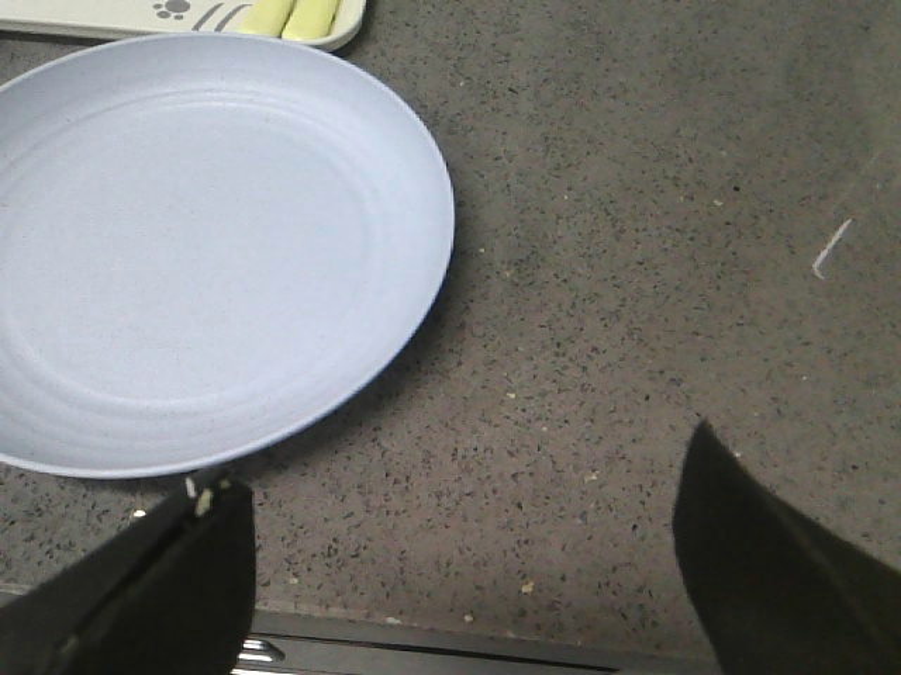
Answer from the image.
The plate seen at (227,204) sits 10 inches from the gripper's fingertips.
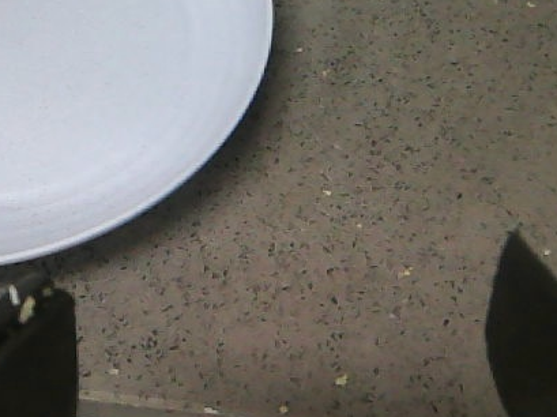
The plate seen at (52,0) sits 9 inches from the gripper's fingertips.
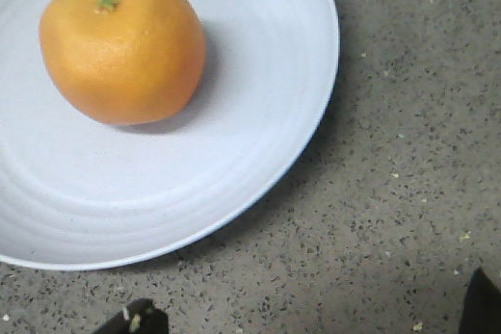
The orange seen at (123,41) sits 6 inches from the gripper's fingertips.
